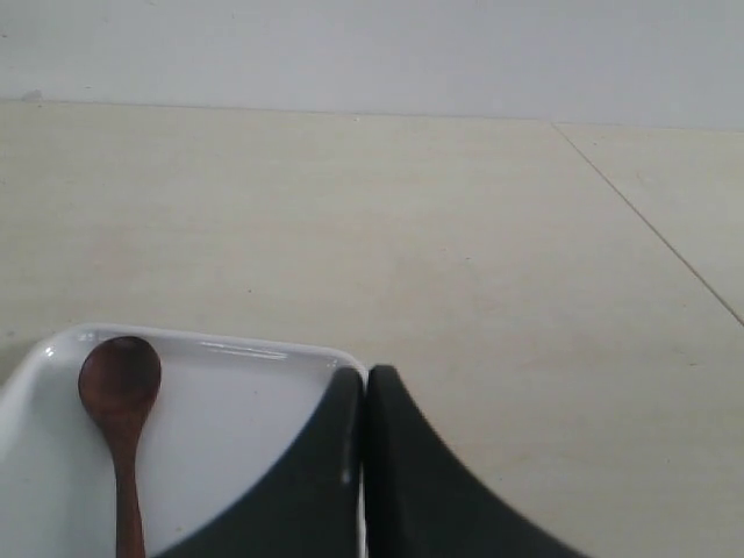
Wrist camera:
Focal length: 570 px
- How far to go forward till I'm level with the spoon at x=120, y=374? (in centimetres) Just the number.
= 17.3
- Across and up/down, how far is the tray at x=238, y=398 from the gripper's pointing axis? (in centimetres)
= left: 7.1, then down: 11.9
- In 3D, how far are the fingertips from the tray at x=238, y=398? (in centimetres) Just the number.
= 22.6
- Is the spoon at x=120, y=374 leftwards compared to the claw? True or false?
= True.
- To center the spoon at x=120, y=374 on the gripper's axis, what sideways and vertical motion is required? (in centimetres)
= left: 13.3, then down: 10.0
